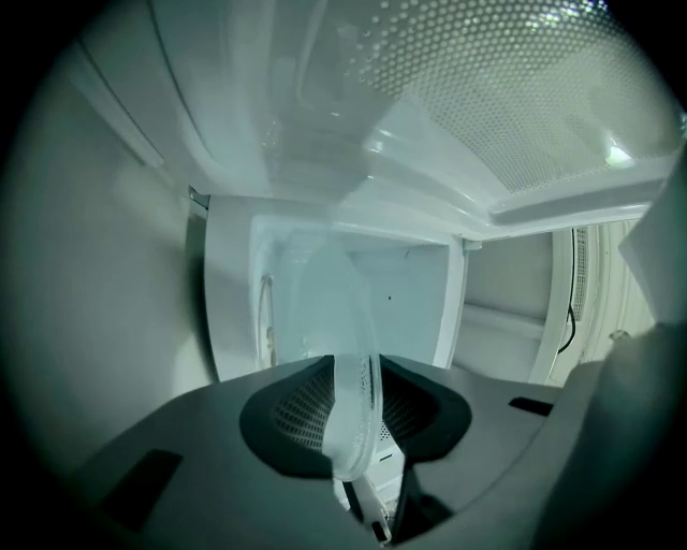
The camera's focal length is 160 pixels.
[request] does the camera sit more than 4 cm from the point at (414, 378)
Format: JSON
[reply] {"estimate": true}
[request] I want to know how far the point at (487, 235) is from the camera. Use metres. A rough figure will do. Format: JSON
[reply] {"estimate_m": 0.12}
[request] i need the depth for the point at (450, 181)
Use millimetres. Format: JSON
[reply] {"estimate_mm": 72}
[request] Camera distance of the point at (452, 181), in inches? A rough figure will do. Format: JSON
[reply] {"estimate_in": 3}
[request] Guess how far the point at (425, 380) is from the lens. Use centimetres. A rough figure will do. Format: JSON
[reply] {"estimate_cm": 6}
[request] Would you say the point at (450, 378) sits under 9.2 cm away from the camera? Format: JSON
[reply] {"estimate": true}
